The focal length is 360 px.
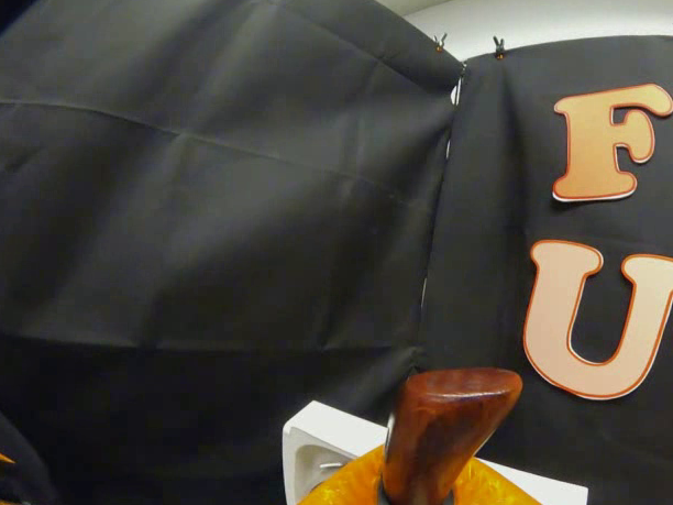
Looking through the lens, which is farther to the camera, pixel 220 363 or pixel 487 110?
pixel 487 110

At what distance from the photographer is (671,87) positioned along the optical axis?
1.331 ft

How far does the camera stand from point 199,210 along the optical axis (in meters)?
0.61

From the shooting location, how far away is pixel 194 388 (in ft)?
1.96

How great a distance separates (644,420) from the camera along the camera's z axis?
1.125 ft

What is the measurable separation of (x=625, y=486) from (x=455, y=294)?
24.63 inches

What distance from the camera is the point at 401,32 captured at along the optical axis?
835 millimetres

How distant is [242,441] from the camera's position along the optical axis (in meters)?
0.63

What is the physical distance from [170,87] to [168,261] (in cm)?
37.6

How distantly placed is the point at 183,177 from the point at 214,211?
9.7 centimetres

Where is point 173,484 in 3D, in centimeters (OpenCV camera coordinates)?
(-39.3, 53.1, 54.0)

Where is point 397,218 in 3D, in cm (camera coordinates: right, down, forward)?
(14.7, -9.6, 85.1)

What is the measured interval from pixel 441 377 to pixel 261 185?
637 mm

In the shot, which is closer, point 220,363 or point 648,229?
point 648,229

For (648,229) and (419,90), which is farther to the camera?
(419,90)

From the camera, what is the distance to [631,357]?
40.6 centimetres

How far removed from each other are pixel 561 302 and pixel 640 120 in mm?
479

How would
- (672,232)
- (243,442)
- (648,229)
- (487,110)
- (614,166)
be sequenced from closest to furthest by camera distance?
(672,232) < (648,229) < (614,166) < (243,442) < (487,110)

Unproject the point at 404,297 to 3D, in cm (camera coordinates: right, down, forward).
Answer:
(16.6, 12.6, 85.3)

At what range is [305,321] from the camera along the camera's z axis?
0.72m

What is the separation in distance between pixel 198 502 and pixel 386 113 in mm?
1143

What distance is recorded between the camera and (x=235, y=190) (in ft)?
2.11

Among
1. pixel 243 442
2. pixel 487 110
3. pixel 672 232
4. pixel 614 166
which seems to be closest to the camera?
pixel 672 232
